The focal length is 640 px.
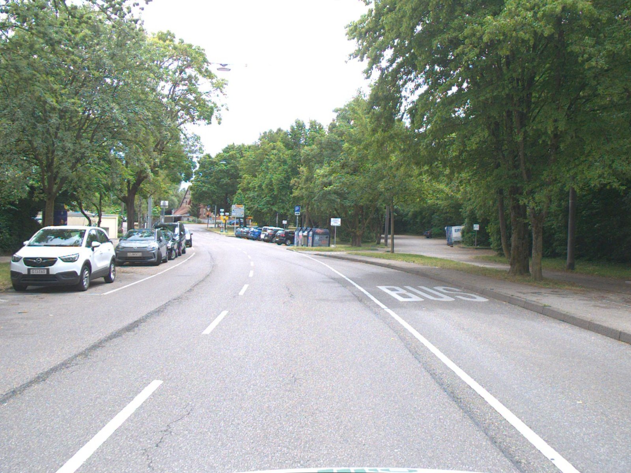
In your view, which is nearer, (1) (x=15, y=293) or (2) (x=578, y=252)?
(1) (x=15, y=293)

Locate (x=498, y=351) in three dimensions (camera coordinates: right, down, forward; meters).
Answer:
(2.46, 1.47, 8.50)

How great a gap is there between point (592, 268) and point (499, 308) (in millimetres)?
16602

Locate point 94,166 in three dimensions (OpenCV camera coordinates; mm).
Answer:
(-8534, -2564, 24822)

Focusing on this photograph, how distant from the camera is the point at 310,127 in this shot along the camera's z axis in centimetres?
7267

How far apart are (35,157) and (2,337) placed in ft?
49.3

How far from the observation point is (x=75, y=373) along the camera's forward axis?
22.8 feet

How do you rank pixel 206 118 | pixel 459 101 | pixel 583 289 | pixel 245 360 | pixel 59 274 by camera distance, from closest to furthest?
pixel 245 360
pixel 59 274
pixel 583 289
pixel 459 101
pixel 206 118

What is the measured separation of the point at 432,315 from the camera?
39.5 ft

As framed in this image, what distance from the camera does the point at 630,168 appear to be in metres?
16.6

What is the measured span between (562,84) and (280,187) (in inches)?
2101

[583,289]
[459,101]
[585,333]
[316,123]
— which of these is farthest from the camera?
[316,123]

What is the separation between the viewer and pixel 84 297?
15.0 meters

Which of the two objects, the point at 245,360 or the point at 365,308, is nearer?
the point at 245,360

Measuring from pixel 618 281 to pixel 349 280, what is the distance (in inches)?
371

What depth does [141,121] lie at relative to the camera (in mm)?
21097

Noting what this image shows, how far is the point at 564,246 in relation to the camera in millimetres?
33663

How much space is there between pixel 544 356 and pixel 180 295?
388 inches

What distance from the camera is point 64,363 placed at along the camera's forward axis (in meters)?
7.57

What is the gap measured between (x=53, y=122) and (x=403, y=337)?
1658cm

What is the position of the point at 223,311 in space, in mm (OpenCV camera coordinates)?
(-1808, 1410, 12643)

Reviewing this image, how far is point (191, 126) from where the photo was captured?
4312cm

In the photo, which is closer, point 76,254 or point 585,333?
point 585,333
